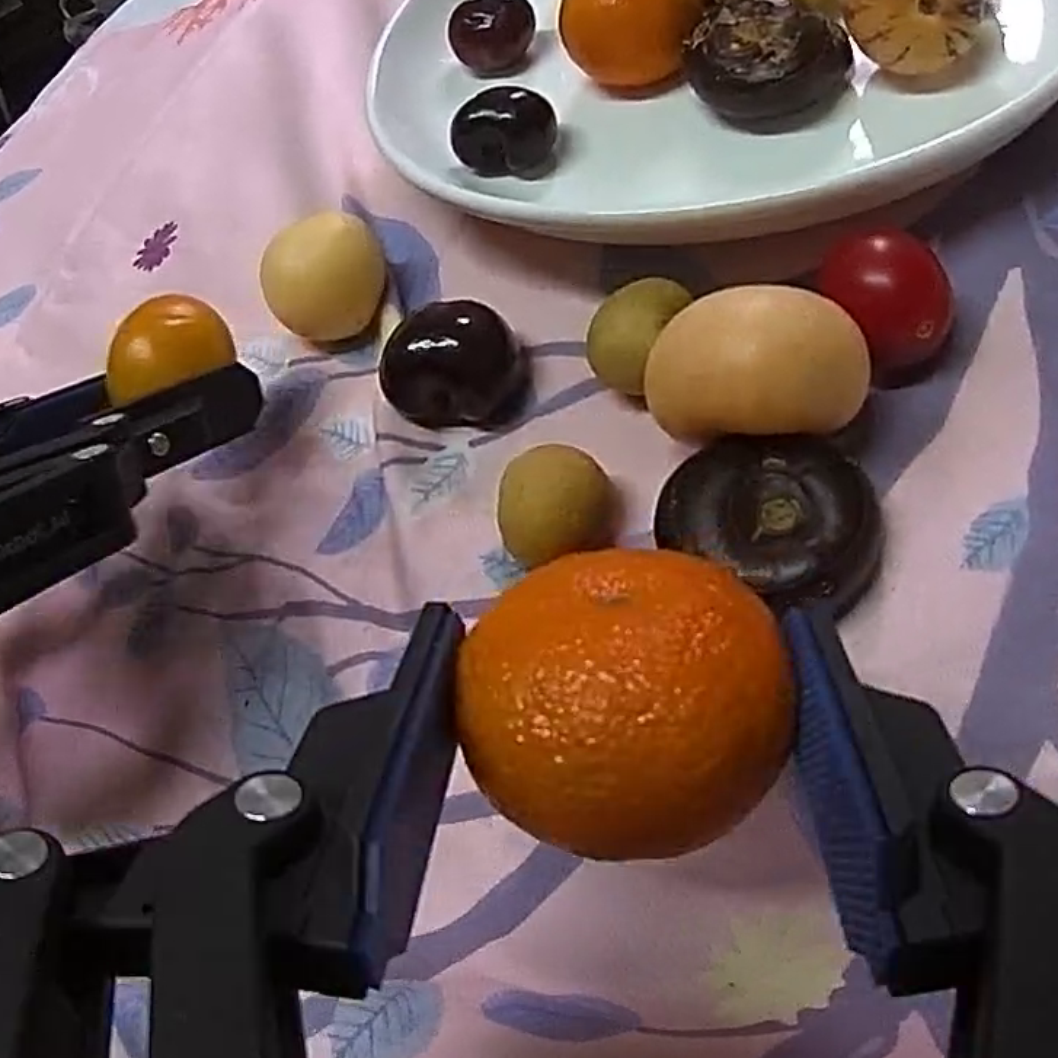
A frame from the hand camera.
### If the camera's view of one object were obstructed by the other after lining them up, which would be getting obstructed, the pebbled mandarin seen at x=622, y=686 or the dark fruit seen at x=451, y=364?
the dark fruit

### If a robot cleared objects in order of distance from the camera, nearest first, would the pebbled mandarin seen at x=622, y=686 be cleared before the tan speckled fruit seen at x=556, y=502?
yes

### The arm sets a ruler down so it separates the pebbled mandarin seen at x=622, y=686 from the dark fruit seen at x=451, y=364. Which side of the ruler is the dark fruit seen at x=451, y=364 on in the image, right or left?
left

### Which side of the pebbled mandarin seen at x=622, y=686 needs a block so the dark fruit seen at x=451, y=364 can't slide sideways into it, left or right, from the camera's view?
left

